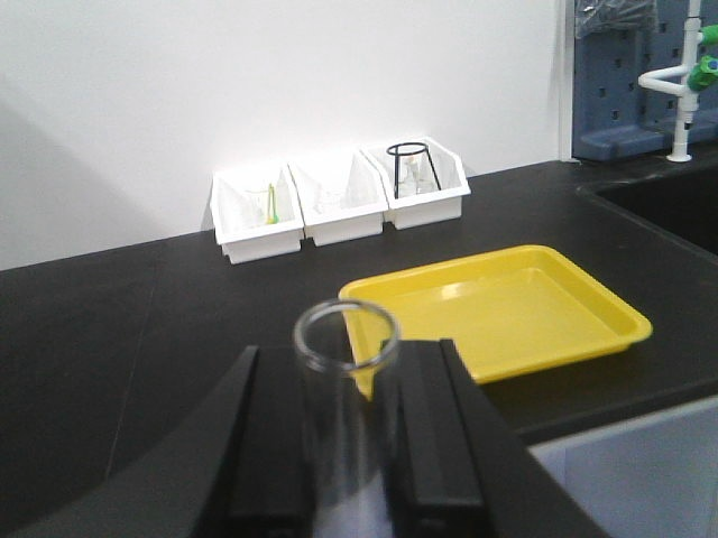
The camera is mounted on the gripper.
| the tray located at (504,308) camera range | 75 cm |
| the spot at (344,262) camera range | 94 cm |
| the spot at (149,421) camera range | 64 cm |
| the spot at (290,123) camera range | 113 cm |
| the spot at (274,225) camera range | 97 cm |
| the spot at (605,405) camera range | 57 cm |
